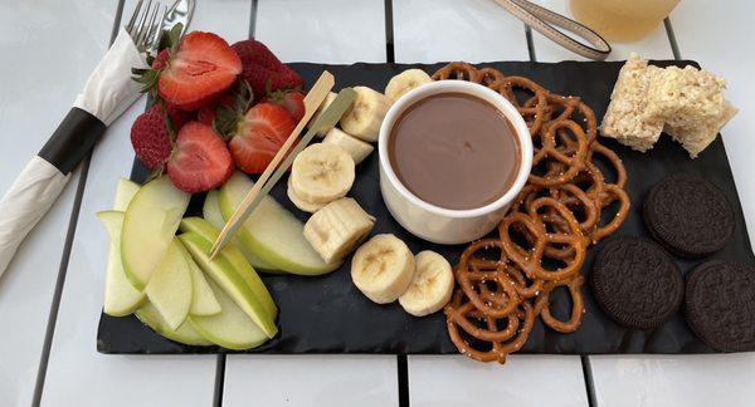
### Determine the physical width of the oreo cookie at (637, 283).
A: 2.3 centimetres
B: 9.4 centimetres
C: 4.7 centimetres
C

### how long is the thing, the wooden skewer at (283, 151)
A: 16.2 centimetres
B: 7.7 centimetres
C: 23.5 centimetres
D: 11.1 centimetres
D

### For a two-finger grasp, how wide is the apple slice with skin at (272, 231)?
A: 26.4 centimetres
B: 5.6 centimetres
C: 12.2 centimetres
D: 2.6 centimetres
D

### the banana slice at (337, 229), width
3.0 centimetres.

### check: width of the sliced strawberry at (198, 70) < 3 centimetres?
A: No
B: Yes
A

